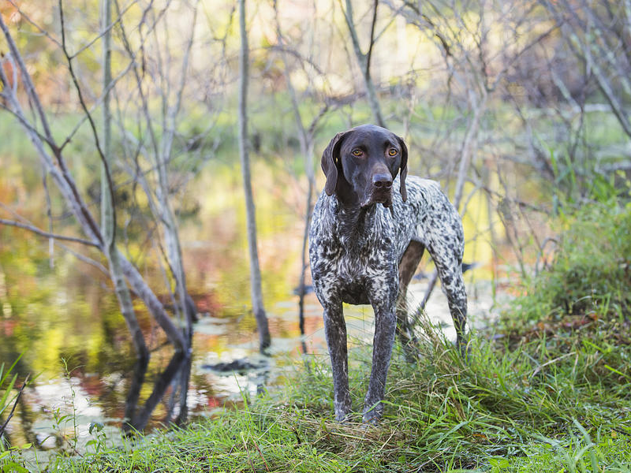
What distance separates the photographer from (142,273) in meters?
8.69

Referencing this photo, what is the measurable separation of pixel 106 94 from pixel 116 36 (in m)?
0.85

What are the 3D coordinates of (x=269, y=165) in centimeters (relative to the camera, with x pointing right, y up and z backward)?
(-107, 164, -1715)

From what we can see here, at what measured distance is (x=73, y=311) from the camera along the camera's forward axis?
7.43 m

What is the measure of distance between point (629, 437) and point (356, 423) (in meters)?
1.25

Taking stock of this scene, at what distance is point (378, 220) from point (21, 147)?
22114mm

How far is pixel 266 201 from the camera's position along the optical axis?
1402 centimetres

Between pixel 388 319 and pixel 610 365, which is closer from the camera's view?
pixel 388 319

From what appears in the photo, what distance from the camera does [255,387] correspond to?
17.0ft

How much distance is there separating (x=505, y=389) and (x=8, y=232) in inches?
365

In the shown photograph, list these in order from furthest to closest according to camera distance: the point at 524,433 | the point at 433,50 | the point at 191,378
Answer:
the point at 433,50
the point at 191,378
the point at 524,433

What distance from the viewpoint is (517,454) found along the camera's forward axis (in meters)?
3.32

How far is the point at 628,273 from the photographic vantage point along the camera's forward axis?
5930 millimetres

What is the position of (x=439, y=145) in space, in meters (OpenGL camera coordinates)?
(1.18, 0.86, -6.96)

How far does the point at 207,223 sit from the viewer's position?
11875 mm

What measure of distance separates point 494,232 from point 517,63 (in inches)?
80.1

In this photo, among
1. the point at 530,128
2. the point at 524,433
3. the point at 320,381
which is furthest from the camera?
the point at 530,128

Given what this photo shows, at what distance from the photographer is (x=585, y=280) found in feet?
19.3

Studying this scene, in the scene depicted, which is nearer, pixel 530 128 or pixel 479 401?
pixel 479 401

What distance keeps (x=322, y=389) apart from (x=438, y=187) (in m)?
1.34

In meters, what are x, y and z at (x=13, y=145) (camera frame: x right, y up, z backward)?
(-9.57, 2.88, -23.50)

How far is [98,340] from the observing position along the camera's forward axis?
6.59m

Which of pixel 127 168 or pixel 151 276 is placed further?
pixel 151 276
